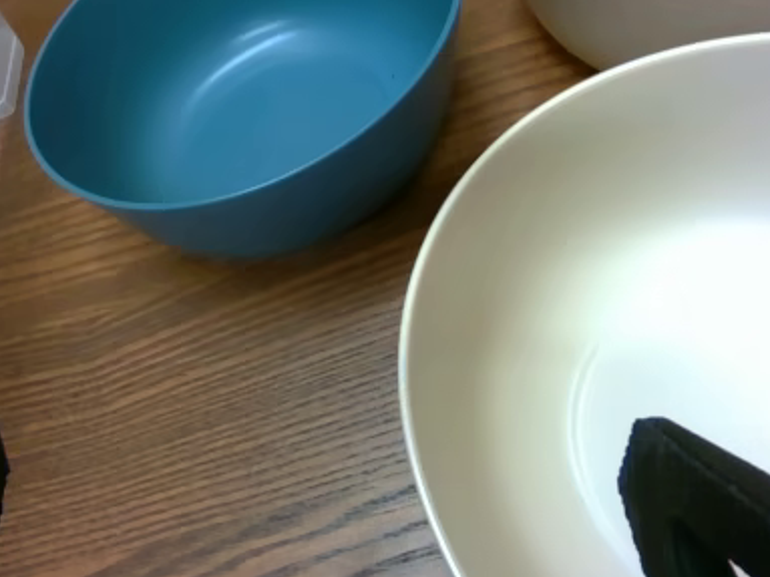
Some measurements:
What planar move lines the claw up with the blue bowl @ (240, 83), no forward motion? left 3.1cm / up 0.2cm
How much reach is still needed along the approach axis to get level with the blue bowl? approx. 23.0cm
